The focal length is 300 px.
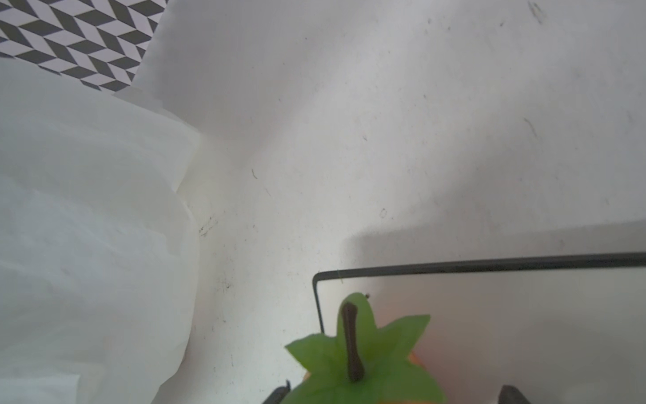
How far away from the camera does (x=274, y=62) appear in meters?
0.20

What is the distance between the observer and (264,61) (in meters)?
0.21

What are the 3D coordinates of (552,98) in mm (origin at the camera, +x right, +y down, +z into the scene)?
(71, -30, 85)

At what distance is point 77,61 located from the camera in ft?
1.50

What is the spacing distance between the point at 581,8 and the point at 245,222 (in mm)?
188

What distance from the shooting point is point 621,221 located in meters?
0.07

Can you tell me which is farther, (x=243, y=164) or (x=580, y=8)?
(x=243, y=164)

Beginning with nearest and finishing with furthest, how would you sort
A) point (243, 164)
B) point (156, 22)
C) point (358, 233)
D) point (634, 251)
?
point (634, 251)
point (358, 233)
point (243, 164)
point (156, 22)

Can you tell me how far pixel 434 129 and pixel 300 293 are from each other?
0.333ft

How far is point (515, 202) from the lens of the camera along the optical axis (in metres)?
0.09

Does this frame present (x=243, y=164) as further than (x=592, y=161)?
Yes

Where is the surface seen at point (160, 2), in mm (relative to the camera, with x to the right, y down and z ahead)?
(-188, -221, 402)

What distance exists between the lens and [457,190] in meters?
0.10

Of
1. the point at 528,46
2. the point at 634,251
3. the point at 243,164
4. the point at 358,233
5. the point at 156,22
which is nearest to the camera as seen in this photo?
the point at 634,251

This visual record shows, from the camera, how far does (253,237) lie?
0.640 ft

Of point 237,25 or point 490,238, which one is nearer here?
point 490,238

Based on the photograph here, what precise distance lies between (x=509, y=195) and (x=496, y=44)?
1.99 inches

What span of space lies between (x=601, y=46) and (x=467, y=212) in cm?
5.9

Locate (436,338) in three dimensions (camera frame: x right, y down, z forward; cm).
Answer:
(4.3, 4.9, 10.6)

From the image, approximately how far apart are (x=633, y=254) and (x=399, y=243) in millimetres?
72

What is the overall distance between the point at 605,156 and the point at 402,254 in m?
0.07

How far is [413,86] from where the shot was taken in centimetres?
12.0

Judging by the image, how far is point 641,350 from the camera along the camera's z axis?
0.209 feet
